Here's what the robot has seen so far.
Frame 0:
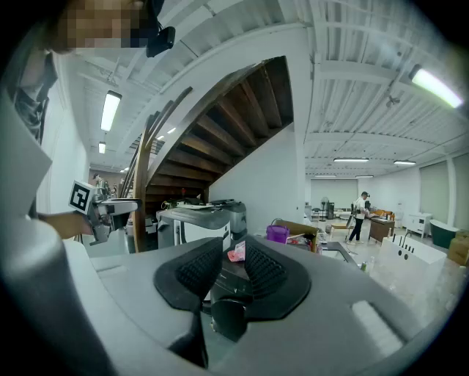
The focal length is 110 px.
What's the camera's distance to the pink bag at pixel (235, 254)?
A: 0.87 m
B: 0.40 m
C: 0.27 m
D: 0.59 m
D
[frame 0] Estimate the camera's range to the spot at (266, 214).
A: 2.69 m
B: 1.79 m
B
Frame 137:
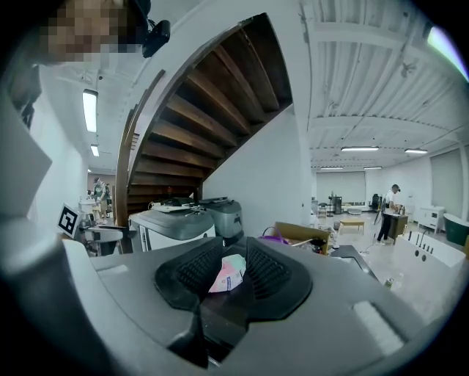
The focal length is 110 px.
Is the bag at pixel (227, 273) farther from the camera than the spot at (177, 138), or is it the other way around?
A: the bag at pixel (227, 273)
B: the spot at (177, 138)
B
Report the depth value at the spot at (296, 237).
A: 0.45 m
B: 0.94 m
B
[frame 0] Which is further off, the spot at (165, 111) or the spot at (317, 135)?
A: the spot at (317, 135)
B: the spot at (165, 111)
A
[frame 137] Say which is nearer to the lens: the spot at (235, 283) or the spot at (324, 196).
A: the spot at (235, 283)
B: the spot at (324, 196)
A
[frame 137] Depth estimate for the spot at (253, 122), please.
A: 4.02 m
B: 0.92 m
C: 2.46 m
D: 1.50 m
D
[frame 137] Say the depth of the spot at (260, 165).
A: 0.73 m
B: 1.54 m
B
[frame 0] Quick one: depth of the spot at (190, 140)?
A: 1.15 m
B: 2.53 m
A
